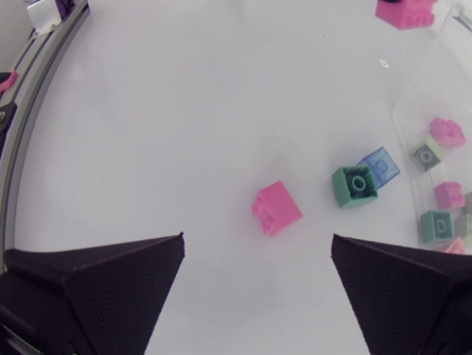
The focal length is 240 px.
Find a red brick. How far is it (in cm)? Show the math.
Position in the image: (278, 207)
Edges: (261, 190), (286, 227)
Apparent span = sqrt((286 - 261)**2 + (227 - 190)**2) = 45 px
True span ~ 3.1 cm
Depth = focal length * true span / apparent span = 240 * 3.1 / 45 = 16.5 cm
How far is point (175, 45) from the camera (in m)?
0.261
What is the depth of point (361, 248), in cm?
7.9
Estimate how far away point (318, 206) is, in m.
0.203
